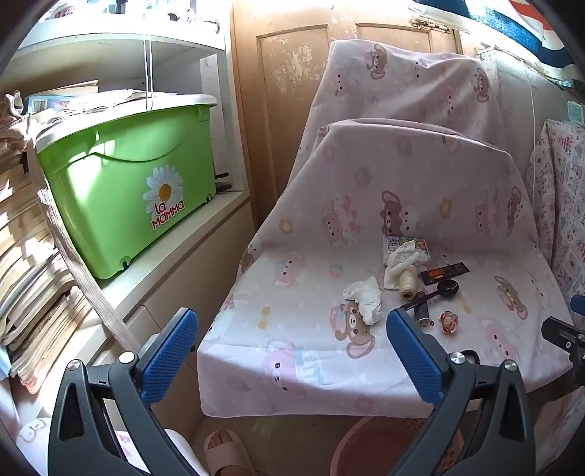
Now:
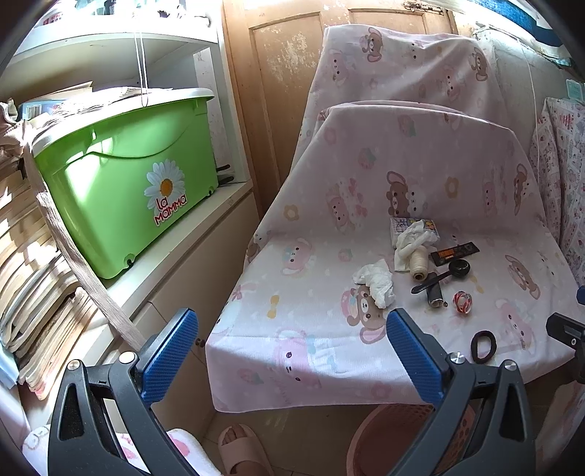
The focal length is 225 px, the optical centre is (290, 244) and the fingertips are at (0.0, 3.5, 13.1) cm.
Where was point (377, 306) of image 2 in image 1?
[365, 322]
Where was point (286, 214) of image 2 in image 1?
[281, 227]
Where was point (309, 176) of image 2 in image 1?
[305, 191]
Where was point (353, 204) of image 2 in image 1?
[347, 220]
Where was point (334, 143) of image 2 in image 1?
[332, 160]
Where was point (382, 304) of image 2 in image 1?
[369, 320]
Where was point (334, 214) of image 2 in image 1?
[328, 229]
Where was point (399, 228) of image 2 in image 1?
[390, 246]
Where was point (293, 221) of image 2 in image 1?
[287, 234]
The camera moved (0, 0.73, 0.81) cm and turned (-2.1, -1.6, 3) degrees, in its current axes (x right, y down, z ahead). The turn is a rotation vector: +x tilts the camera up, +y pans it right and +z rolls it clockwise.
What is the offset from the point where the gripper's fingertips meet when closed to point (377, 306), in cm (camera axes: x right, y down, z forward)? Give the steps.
Match in image 1: (365, 322)
Lens distortion: small
With the camera's turn undone = (365, 322) rotated by (2.1, 1.6, -3) degrees = (375, 309)
Disparity in y = 309 - 306 = 3 px, too small to triangulate
Depth by eye ≈ 22.1 cm
Right of the camera ≈ 9.3 cm
Down from the camera ≈ 6.5 cm
Offset = (right, down, depth) - fingertips = (9.3, 6.5, 22.1) - (0.0, 3.5, 13.1) = (9.3, 3.0, 9.0) cm
Between the fingers? no
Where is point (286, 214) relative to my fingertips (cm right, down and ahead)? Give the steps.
Match in image 1: (281, 227)
Lens distortion: small
With the camera's turn undone = (281, 227) rotated by (2.1, 1.6, -3) degrees = (286, 219)
Disparity in y = 219 - 214 = 5 px, too small to triangulate
Depth by eye ≈ 35.5 cm
Right of the camera = (x - centre x) * depth / focal length = (286 - 290) * 35.5 / 225 = -0.6 cm
Down from the camera = (y - centre y) * depth / focal length = (214 - 244) * 35.5 / 225 = -4.7 cm
Offset = (right, down, depth) - fingertips = (-0.6, -4.7, 35.5) - (0.0, 3.5, 13.1) = (-0.6, -8.2, 22.4) cm
Between the fingers? no
